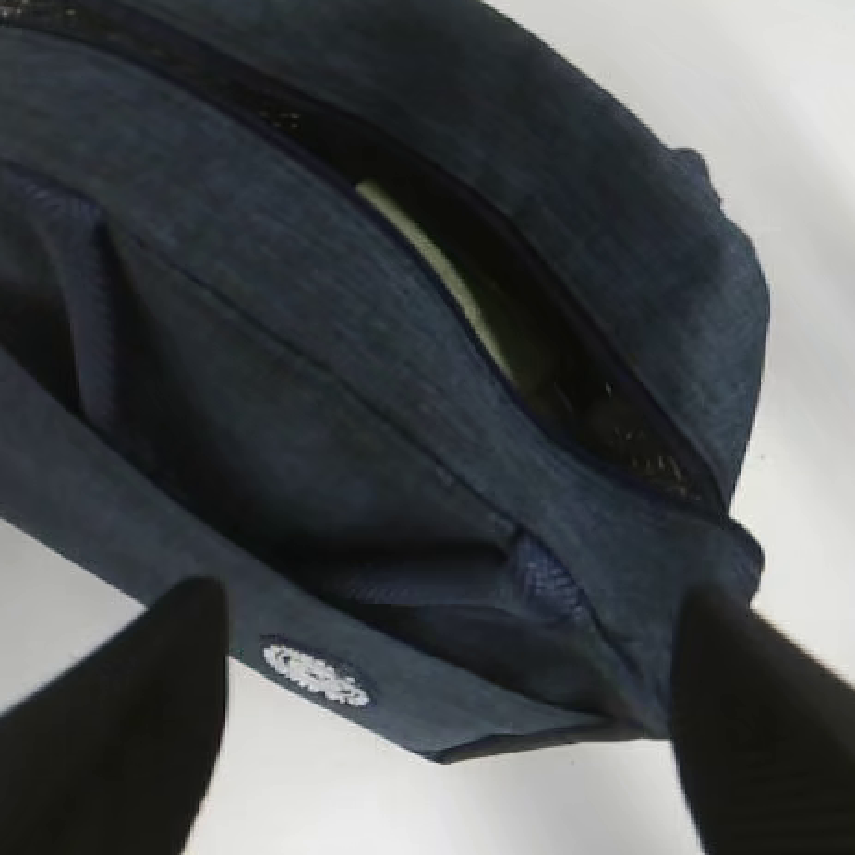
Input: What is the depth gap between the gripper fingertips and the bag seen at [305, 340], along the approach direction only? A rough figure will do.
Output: The bag seen at [305, 340] is 6 cm ahead.
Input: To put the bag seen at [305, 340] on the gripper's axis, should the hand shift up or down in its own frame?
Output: Shift up.
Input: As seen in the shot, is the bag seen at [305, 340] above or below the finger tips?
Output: In the shot, the bag seen at [305, 340] is above the finger tips.
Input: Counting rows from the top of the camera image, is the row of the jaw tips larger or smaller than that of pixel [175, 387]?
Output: The row number is larger for the jaw tips.
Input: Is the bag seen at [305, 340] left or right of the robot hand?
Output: Left!
